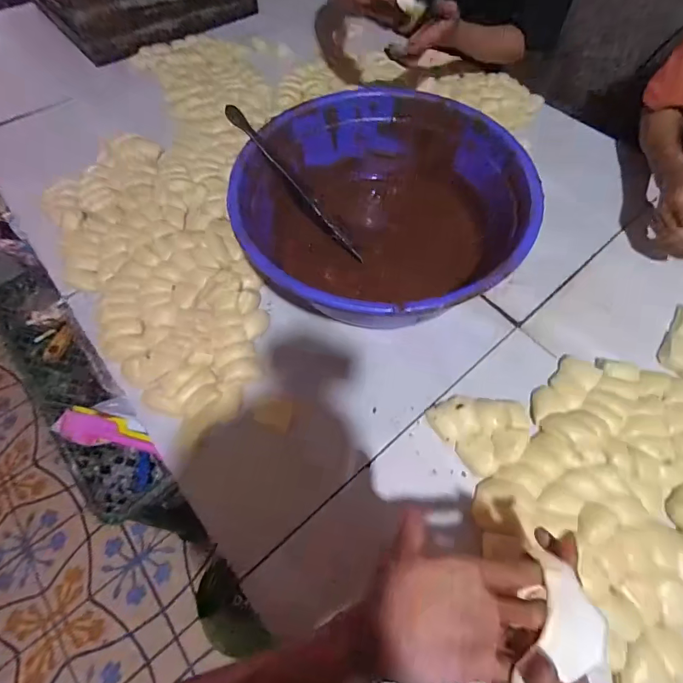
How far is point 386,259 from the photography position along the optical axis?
2.586ft

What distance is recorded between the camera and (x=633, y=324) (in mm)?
686

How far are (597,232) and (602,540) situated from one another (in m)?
0.533

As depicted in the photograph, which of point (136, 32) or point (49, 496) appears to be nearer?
point (136, 32)

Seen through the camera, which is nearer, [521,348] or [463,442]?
[463,442]

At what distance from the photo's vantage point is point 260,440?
0.577 meters

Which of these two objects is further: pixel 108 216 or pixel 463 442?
pixel 108 216

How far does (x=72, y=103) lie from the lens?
0.998 metres

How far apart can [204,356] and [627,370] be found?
0.591m

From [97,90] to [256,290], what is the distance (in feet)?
2.730

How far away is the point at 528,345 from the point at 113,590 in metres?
1.429

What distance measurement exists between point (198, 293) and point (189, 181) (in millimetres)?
250

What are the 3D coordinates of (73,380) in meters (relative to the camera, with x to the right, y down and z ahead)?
(-0.502, 0.069, 0.811)

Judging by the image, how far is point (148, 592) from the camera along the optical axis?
1307 millimetres

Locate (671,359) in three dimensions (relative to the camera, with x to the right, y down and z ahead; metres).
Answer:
(0.472, 0.025, 0.555)

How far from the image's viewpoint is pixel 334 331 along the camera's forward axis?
0.649 metres

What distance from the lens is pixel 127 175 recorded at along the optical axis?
0.748 metres

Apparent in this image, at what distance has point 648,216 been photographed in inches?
27.09

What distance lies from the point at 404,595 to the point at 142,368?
17.62 inches

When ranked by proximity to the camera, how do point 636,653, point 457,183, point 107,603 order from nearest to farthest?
1. point 636,653
2. point 457,183
3. point 107,603

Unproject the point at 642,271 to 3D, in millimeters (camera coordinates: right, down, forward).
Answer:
(525, -123, 669)

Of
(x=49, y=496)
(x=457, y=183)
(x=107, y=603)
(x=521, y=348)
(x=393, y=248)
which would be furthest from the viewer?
(x=49, y=496)

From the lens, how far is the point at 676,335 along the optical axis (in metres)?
0.566
